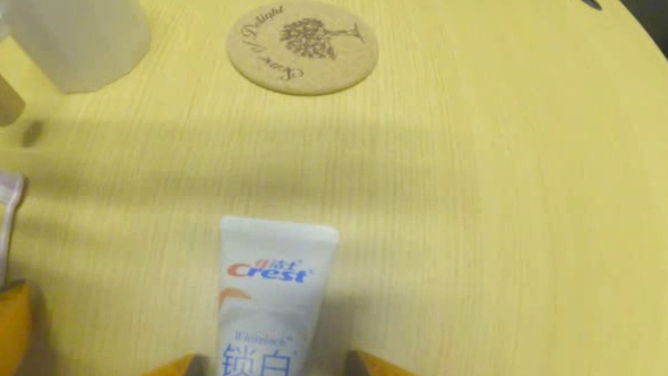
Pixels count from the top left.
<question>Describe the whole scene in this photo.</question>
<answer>A pale yellow, wood-grained tabletop holds a white Crest tube near the bottom and a round brown coaster near the top. A translucent whitish container stands at the upper left, and part of a pale, thin-handled object shows at the left edge. Orange and dark gripper parts poke in along the bottom and lower left.</answer>
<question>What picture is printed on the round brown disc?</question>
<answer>It has a dark drawing of a tree printed on it.</answer>
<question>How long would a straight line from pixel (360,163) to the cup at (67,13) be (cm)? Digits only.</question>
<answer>17.8</answer>
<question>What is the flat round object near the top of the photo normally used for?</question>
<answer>Resting a drink on</answer>
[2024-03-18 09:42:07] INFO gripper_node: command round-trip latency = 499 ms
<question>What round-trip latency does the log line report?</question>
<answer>The log line reports a round-trip latency of 499 ms.</answer>
